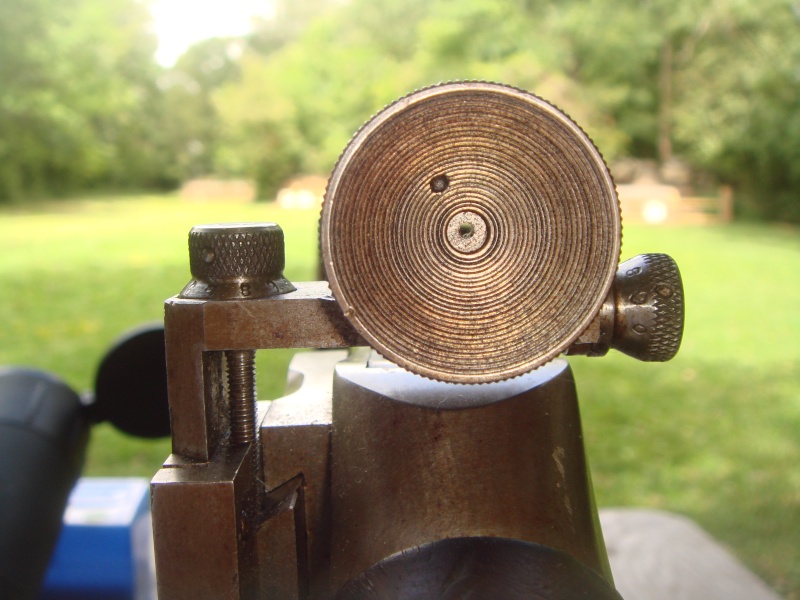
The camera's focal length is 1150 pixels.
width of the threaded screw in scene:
3 mm
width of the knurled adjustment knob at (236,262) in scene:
10 mm
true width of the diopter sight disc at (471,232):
30 mm
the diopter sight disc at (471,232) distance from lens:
116 mm
